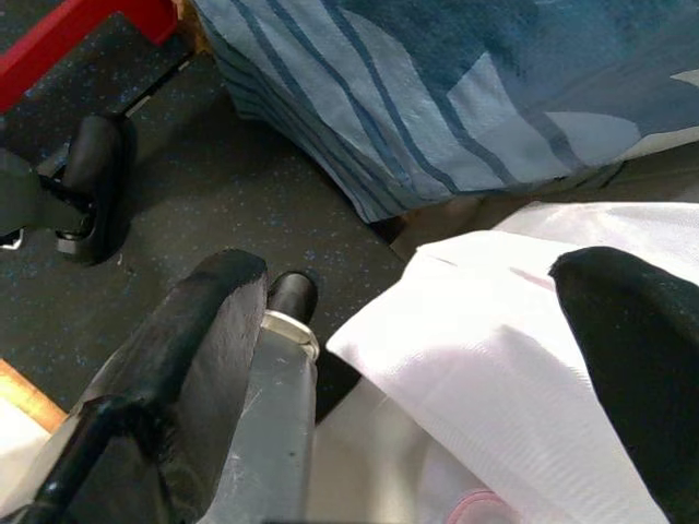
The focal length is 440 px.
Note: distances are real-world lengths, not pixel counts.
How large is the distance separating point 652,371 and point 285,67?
1.014 ft

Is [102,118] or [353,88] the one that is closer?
[353,88]

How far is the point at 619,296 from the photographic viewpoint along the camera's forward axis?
3.10 inches

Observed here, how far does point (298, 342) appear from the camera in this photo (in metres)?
0.30

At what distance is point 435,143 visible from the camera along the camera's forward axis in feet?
0.92

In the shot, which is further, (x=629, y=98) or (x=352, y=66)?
(x=352, y=66)

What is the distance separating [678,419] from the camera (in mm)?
67

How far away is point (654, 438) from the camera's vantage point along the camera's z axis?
72 mm

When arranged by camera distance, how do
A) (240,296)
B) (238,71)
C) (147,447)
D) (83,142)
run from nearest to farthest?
1. (147,447)
2. (240,296)
3. (238,71)
4. (83,142)

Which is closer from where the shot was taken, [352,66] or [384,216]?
[352,66]

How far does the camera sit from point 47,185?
19.53 inches

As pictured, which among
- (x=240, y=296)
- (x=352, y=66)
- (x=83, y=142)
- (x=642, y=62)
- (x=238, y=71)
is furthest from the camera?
(x=83, y=142)

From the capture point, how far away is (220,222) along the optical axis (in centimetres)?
62.0

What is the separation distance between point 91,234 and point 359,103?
0.44m

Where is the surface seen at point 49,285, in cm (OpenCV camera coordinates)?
(-41.3, 3.9, 60.6)

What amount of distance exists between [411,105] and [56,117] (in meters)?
0.56

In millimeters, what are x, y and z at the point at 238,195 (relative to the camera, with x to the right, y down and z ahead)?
(-156, -86, 619)

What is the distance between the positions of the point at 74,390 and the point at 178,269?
222 mm

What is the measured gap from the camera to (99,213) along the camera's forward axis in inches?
22.61

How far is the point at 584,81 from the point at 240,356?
0.18m

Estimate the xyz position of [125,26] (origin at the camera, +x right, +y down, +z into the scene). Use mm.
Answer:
(-304, -311, 595)

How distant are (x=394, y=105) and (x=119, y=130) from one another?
47.6 cm

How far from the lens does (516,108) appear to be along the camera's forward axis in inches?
8.63
